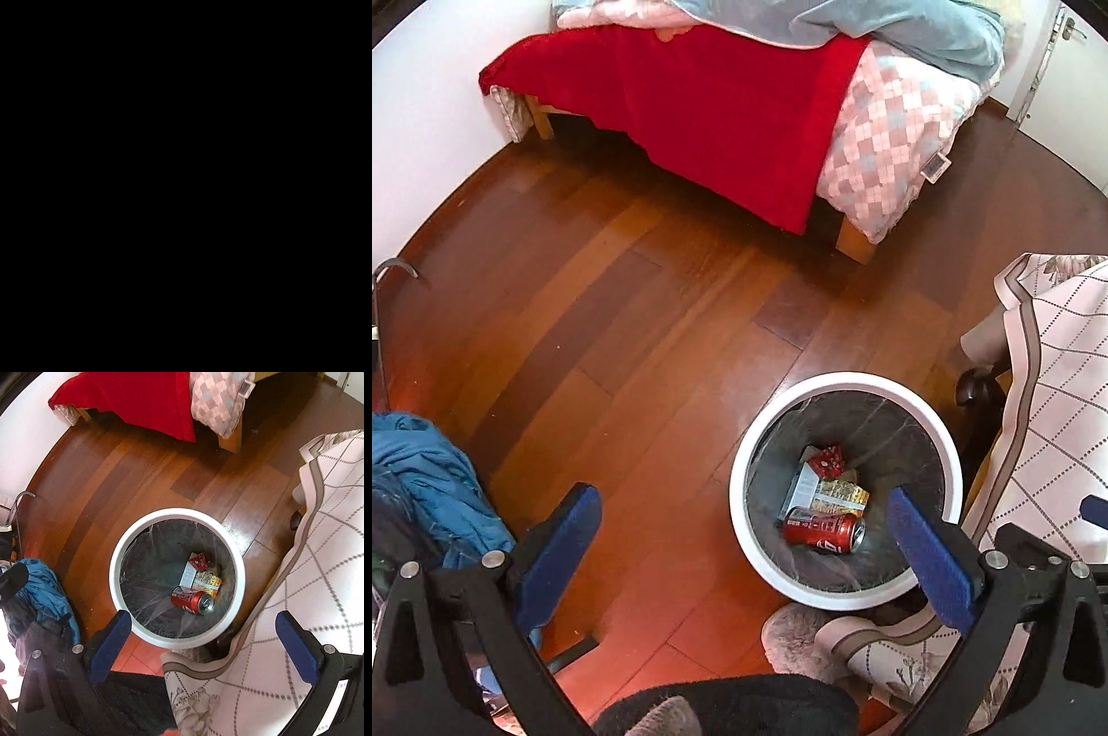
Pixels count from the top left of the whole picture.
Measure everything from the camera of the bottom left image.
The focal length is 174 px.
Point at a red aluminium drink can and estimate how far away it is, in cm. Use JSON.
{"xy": [193, 601], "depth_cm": 40.5}
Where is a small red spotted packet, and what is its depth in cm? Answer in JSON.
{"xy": [199, 560], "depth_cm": 49.2}
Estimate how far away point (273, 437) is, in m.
0.586
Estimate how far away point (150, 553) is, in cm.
39.2
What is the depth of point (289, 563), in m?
0.256
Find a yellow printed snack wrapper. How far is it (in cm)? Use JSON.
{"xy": [208, 582], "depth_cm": 47.2}
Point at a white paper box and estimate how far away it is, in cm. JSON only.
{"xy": [188, 575], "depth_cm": 51.2}
